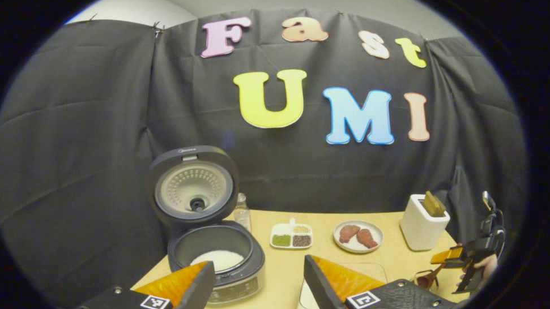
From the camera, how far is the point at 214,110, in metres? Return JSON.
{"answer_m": 0.889}
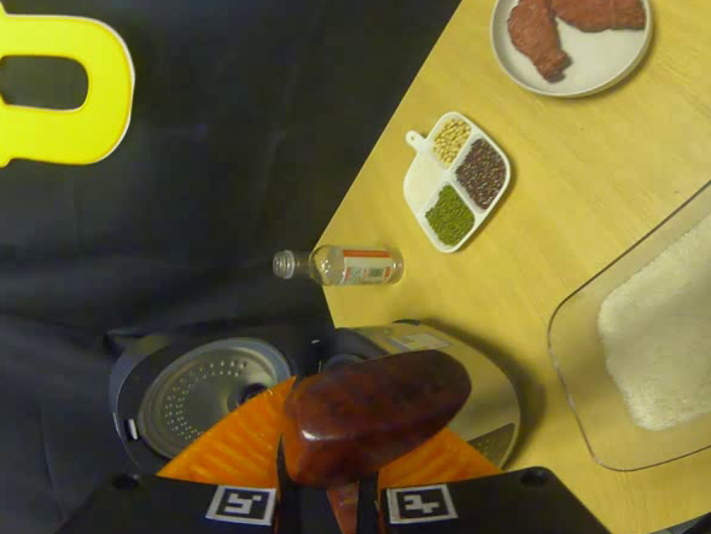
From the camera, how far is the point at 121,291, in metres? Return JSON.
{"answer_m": 0.921}
